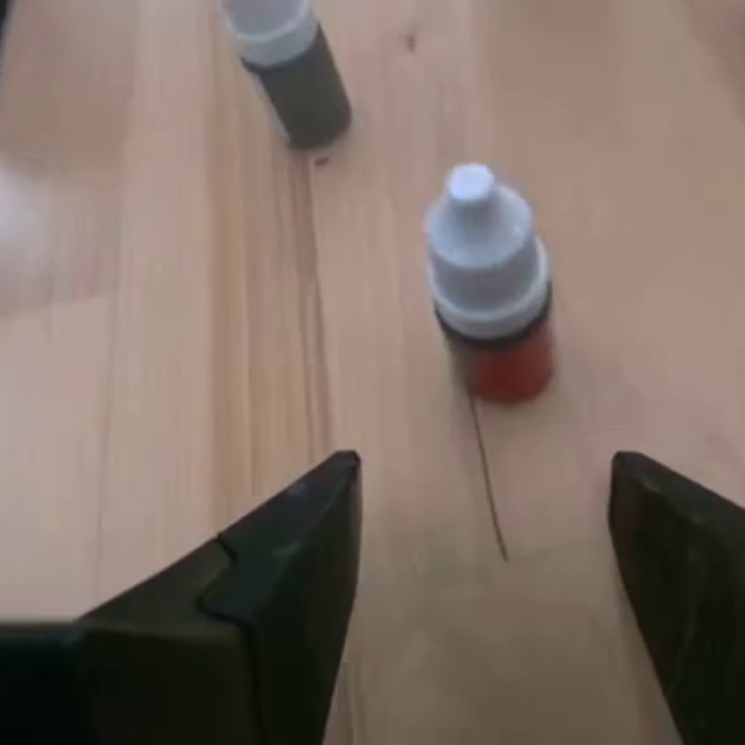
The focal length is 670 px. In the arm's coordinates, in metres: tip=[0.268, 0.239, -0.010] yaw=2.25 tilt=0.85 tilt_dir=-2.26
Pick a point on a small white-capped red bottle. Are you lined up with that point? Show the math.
Small white-capped red bottle: at (489, 290)
Going straight down, the gripper lands at: (500, 488)
Gap right in the picture ≈ 0.003 m
Gap up in the picture ≈ 0.017 m
Picture right, in the arm's axes = (cos(yaw), sin(yaw)) = (cos(2.25), sin(2.25)) = (-0.628, 0.778)
Picture up, in the arm's axes = (-sin(yaw), cos(yaw)) = (-0.778, -0.628)
Move = gap right * picture right + gap up * picture up = 0.003 * (-0.628, 0.778) + 0.017 * (-0.778, -0.628) = (-0.015, -0.008) m
Goal = tip + move = (0.268, 0.239) + (-0.015, -0.008) = (0.253, 0.231) m
Distance to move = sqrt((-0.015)^2 + (-0.008)^2) = 0.017 m
Lined up (within 0.02 m)? 0.017 < 0.02, so yes
